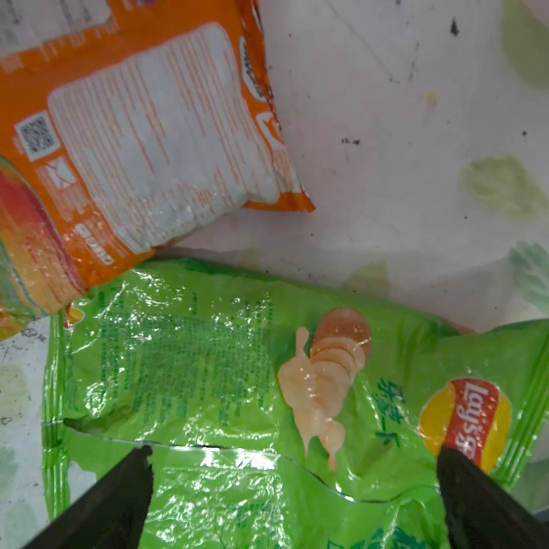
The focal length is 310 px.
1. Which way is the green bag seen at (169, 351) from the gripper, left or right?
Left
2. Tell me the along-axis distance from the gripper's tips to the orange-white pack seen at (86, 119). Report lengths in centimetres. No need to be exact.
5 cm
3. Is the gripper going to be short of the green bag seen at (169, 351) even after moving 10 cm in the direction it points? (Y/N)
N
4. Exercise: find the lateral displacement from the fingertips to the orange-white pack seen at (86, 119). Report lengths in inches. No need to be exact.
3 in to the left
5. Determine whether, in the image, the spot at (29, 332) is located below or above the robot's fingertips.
Above
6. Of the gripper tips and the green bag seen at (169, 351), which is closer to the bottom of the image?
The gripper tips
